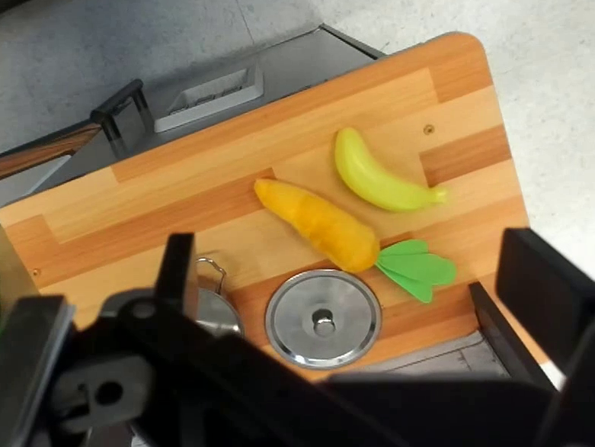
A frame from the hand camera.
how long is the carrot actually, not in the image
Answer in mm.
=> 107 millimetres
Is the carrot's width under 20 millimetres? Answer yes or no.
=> no
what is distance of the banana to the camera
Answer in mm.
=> 418 millimetres
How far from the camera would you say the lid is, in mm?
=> 459 millimetres
